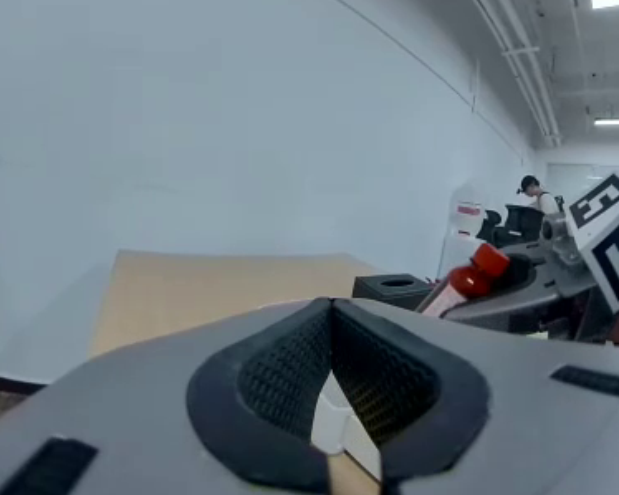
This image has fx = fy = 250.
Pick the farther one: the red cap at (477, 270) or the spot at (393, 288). spot at (393, 288)
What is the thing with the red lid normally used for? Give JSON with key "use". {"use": "holding sauce or another liquid"}
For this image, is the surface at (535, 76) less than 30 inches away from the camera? Nope
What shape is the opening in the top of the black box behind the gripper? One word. Oval
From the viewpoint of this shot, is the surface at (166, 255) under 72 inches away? Yep
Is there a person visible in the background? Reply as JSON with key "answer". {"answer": "yes"}
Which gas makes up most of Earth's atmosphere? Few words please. Nitrogen, about 78%
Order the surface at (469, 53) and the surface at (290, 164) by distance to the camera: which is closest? surface at (290, 164)
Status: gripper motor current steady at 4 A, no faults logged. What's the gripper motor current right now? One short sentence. The gripper motor current is 4 A.
